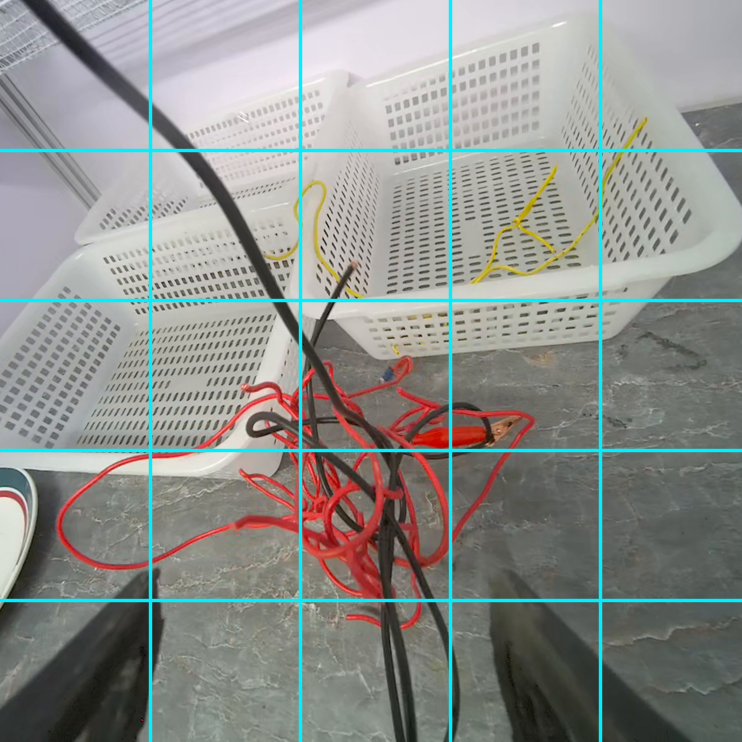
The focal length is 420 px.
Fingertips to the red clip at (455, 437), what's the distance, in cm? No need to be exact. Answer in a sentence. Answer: The red clip at (455, 437) is located 24 cm from the end effector's fingertips.
